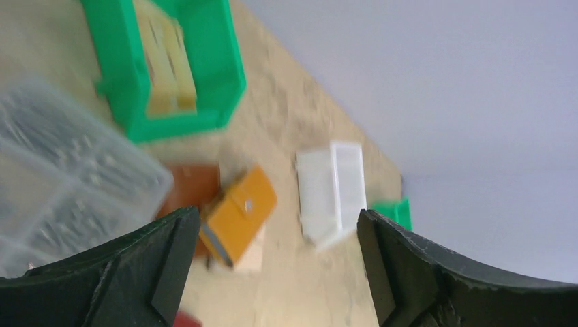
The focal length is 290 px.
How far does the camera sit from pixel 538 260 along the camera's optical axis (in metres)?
0.782

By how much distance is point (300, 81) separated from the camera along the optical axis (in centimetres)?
55.3

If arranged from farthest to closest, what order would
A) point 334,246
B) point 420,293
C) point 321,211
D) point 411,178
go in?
1. point 411,178
2. point 334,246
3. point 321,211
4. point 420,293

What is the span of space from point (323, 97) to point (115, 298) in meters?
0.583

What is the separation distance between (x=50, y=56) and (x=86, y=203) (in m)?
0.126

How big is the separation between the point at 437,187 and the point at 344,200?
0.587 meters

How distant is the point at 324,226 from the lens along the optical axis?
47.8 centimetres

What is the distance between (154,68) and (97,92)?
2.41 inches

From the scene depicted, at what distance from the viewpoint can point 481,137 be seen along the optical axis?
719 mm

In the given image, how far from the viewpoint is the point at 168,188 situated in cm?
27.9

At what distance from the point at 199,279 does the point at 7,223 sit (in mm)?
191

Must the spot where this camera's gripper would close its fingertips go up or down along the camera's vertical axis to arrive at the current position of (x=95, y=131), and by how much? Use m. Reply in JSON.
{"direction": "up", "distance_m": 0.051}

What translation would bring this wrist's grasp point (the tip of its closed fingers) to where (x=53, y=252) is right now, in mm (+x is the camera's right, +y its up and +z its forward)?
(-172, -41, 70)

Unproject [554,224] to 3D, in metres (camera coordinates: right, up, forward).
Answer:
(0.711, -0.162, 0.790)

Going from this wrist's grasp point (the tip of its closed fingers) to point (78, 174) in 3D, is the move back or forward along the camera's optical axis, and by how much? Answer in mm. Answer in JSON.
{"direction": "forward", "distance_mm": 85}

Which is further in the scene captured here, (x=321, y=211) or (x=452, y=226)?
(x=452, y=226)

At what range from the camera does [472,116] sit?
2.124 ft

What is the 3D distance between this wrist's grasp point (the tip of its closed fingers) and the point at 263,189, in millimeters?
219

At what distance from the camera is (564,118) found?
60.5 cm

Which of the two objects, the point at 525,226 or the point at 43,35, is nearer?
the point at 43,35

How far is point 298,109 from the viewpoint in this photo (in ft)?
1.769

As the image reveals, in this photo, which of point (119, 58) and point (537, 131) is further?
point (537, 131)

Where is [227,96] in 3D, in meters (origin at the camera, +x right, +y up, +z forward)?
(-0.073, 0.076, 0.327)

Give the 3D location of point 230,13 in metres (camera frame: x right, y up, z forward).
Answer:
(-0.066, 0.160, 0.310)

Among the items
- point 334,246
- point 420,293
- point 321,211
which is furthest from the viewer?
point 334,246

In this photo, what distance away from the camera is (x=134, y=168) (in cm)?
25.9

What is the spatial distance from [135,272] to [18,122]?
19.8cm
